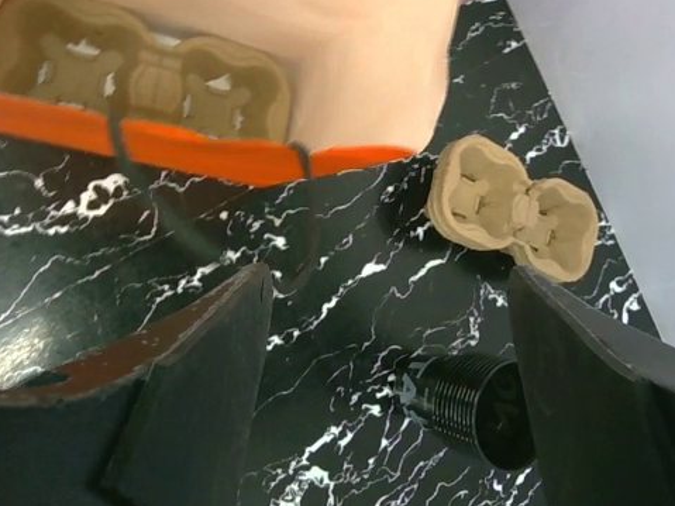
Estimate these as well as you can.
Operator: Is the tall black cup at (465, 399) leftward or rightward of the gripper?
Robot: right
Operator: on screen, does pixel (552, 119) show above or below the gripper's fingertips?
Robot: above
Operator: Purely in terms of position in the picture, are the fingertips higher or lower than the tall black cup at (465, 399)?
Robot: higher
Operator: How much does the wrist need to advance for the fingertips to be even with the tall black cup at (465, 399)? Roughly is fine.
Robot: approx. 8 cm
